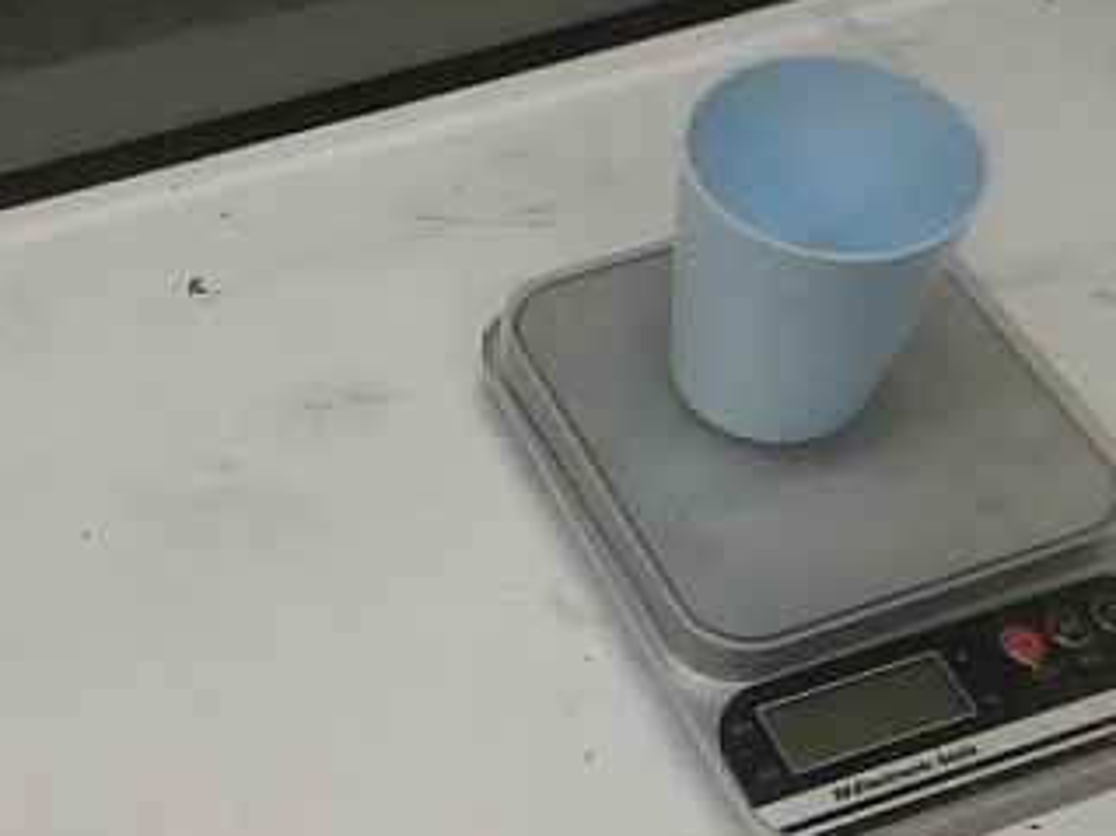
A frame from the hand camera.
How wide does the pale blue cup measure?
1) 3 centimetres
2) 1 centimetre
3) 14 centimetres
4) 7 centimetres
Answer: 4) 7 centimetres
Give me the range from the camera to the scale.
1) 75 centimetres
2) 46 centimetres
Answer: 2) 46 centimetres
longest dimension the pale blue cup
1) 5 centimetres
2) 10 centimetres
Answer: 2) 10 centimetres
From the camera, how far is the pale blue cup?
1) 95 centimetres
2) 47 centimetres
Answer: 2) 47 centimetres
